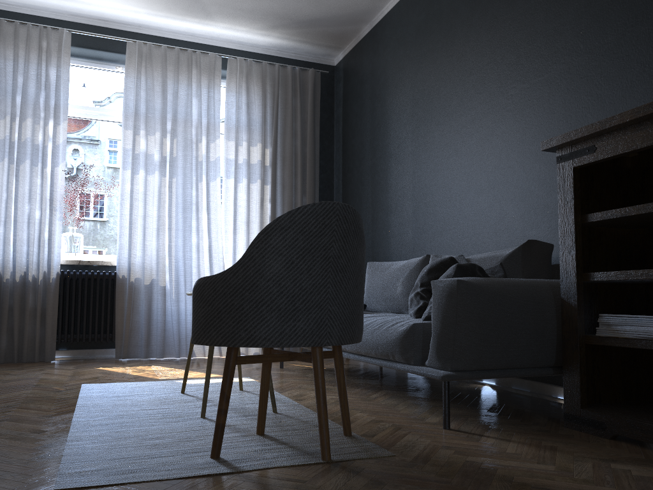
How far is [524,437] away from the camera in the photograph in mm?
2088

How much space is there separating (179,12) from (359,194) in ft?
7.36

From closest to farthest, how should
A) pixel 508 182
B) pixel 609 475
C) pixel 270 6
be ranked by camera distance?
pixel 609 475 → pixel 508 182 → pixel 270 6

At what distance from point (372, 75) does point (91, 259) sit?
3006 mm

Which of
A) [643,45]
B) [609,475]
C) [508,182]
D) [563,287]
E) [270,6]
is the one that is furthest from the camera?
[270,6]

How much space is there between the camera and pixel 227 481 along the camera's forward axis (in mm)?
1561

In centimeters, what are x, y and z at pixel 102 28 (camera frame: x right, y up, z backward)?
(-201, 203, -508)

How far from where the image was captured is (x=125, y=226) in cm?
485

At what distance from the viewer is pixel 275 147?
5358 millimetres

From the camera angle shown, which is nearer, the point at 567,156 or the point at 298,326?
the point at 298,326

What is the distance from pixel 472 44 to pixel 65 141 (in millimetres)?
3346

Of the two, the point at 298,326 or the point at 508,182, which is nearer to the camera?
the point at 298,326

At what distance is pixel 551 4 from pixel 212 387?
2.79 m

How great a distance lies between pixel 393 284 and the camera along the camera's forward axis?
3.71m

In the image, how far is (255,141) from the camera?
530 centimetres

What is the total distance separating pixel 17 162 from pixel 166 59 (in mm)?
1540

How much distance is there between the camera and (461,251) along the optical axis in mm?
3686

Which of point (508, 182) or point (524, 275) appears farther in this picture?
point (508, 182)

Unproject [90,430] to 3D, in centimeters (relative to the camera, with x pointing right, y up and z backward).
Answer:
(-90, -67, -215)

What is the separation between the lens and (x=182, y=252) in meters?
5.00

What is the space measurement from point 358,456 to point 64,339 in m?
3.61

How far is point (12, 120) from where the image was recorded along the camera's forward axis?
15.0ft

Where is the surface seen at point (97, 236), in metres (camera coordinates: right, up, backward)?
(-2.08, 0.16, -5.13)
